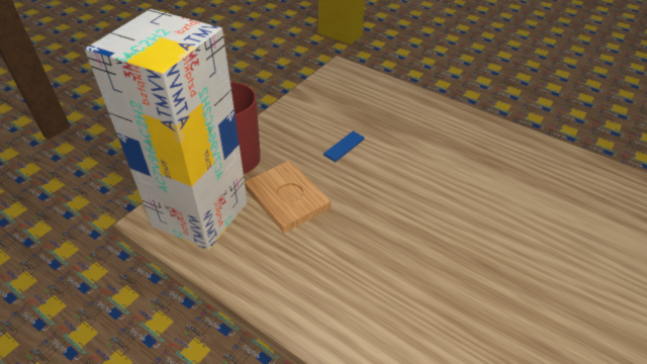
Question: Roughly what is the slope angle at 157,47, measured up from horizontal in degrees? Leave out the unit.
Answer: 0

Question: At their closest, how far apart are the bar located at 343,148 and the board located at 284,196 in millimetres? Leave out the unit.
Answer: 53

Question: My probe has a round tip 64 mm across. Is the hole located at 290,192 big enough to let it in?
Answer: No.

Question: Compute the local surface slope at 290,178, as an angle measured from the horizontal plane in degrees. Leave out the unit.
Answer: 2

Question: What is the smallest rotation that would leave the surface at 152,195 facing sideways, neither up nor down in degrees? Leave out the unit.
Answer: 0

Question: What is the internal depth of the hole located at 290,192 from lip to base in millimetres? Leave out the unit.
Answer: 4

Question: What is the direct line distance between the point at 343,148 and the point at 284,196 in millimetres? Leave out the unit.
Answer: 131

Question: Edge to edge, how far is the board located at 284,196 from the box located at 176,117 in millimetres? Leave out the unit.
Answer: 10

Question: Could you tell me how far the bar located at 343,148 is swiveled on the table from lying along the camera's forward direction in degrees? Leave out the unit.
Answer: 40

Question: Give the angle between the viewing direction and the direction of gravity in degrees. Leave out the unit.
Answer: 45

